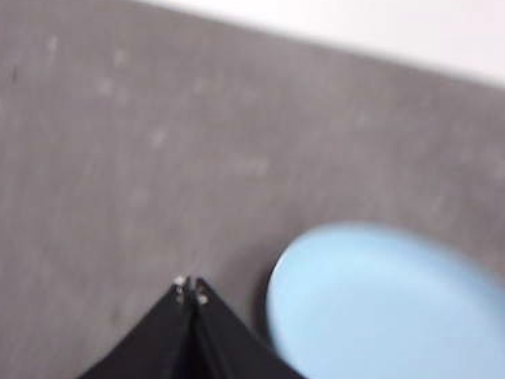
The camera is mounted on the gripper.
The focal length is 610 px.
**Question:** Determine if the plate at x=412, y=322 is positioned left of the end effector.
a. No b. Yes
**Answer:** a

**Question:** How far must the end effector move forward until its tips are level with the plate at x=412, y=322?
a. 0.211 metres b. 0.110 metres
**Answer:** a

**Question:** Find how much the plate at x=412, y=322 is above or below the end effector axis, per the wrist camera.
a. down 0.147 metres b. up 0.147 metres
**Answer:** a

